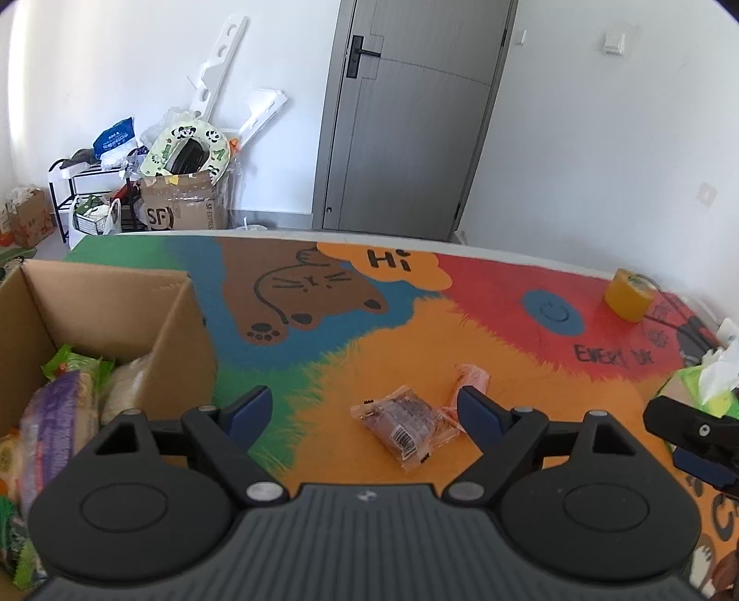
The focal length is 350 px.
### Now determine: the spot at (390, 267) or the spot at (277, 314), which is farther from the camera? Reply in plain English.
The spot at (390, 267) is the farther one.

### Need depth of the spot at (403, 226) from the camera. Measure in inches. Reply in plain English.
Its depth is about 78.3 inches.

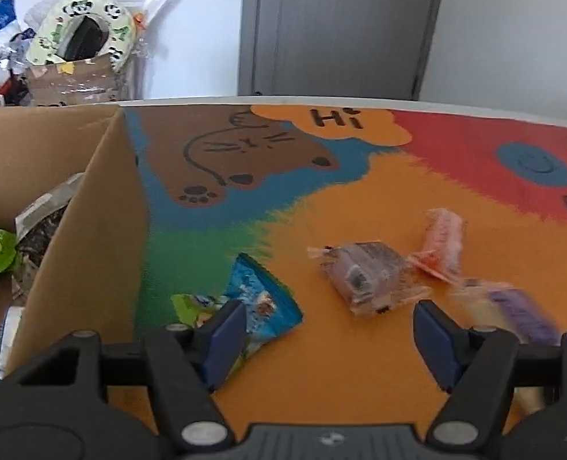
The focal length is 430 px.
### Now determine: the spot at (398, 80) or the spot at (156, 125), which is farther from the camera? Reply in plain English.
The spot at (398, 80) is the farther one.

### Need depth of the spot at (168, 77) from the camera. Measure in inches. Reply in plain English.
Its depth is about 70.3 inches.

